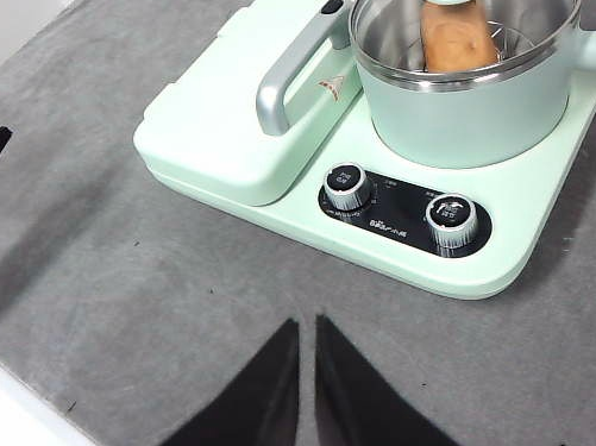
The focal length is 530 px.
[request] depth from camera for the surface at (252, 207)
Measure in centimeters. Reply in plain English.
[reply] The depth of the surface at (252, 207) is 44.8cm.
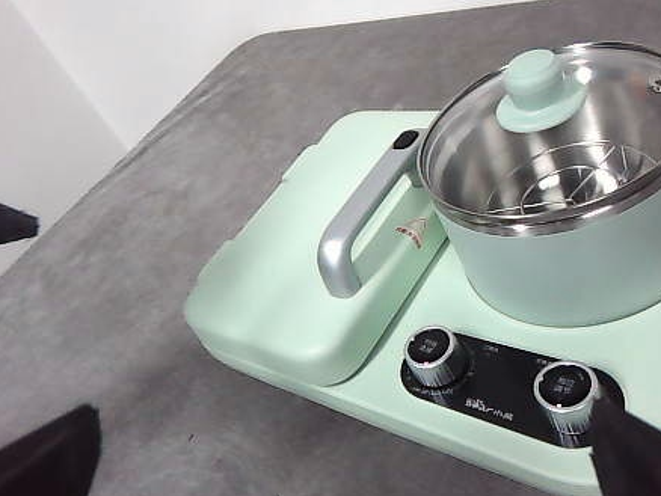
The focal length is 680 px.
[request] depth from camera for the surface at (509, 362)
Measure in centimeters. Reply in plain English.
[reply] The depth of the surface at (509, 362) is 39.9cm.
